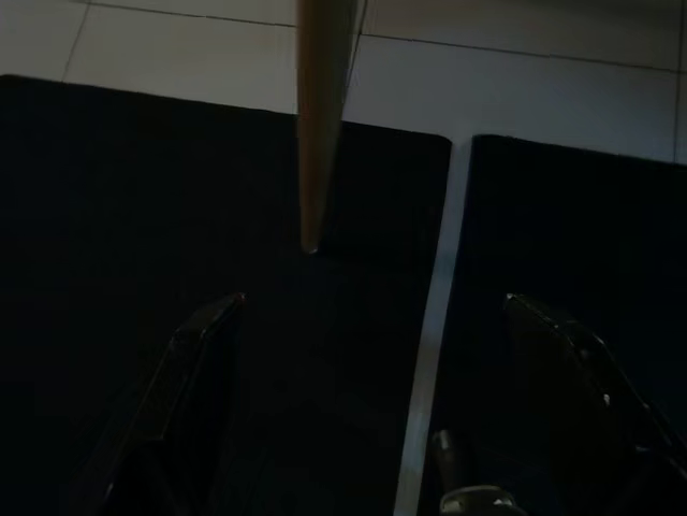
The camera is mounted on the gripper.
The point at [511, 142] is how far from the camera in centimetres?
62.5
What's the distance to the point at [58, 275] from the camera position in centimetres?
61.6
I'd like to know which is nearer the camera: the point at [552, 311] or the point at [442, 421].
point at [552, 311]
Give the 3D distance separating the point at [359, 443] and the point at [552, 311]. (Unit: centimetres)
51.4
